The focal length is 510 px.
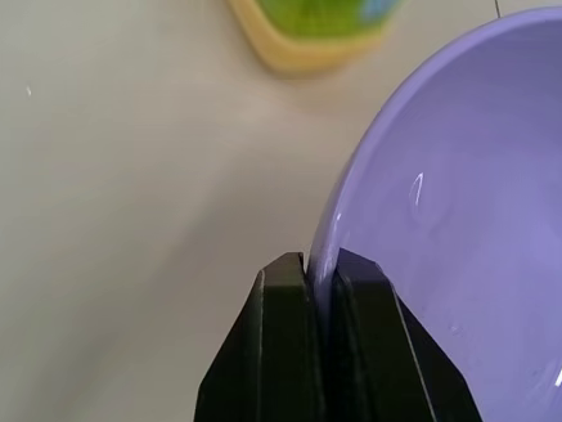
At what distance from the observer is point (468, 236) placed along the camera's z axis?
0.431 ft

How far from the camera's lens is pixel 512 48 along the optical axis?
0.100 metres

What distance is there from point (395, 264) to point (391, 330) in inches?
2.38

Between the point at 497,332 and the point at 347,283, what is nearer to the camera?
the point at 347,283

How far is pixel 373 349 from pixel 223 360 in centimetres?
2.0

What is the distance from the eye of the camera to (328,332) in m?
0.079

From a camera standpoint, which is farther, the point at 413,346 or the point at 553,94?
the point at 553,94

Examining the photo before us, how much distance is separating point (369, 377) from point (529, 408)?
0.323 feet

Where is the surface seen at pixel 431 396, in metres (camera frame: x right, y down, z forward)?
(0.019, 0.023, 0.061)

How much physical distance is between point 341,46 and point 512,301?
0.126 meters

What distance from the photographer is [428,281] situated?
13.0 centimetres

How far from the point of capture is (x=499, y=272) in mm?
135

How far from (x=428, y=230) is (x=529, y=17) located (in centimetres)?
5.5

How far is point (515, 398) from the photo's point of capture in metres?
0.135

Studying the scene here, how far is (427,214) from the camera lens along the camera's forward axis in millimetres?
127

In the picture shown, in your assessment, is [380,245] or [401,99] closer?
[401,99]

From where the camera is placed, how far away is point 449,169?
4.92 inches

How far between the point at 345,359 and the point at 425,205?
6.6 cm

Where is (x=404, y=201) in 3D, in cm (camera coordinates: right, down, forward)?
(3.0, -0.2, 12.3)

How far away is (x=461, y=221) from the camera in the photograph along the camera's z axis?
13.0 centimetres

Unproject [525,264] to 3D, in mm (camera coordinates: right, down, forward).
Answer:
(67, 15, 136)
